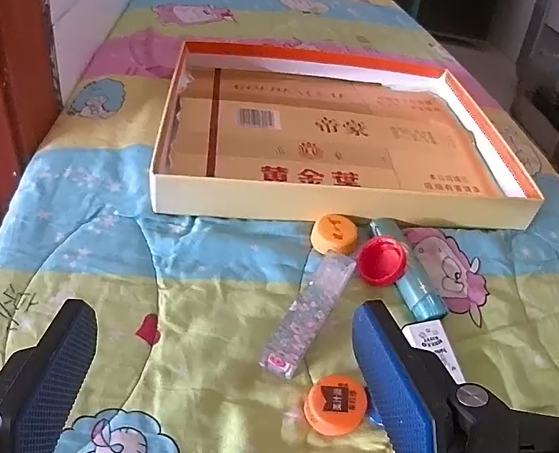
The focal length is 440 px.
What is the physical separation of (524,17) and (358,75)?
2.255 metres

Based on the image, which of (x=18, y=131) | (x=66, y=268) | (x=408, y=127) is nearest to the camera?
(x=66, y=268)

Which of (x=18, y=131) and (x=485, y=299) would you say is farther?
(x=18, y=131)

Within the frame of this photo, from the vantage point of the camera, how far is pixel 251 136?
35.1 cm

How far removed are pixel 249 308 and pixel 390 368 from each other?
15.8 cm

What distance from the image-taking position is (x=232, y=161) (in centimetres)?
33.0

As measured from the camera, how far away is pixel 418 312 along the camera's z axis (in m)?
0.252

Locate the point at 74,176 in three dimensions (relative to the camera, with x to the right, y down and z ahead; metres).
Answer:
(-0.150, -0.036, 0.301)

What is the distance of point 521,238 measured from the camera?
32.3cm

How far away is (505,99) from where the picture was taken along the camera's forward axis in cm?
178.8

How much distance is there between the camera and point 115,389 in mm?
198

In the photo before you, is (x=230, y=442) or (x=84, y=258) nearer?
(x=230, y=442)

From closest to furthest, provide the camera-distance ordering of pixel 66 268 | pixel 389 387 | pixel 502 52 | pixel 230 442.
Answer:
pixel 389 387
pixel 230 442
pixel 66 268
pixel 502 52

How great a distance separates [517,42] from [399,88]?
2223 mm

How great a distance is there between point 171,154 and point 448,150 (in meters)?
0.247

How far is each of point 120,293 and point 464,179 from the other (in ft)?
0.952

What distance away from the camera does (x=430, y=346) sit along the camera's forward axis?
230mm

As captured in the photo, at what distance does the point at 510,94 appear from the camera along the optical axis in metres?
1.834

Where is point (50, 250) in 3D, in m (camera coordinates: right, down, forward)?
(-0.141, 0.017, 0.251)

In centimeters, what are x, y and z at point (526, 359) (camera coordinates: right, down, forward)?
(15.6, 8.5, 24.0)

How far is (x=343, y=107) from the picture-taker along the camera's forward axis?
0.412 metres

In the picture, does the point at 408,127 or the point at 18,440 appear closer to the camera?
the point at 18,440

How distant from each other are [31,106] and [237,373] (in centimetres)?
26.9
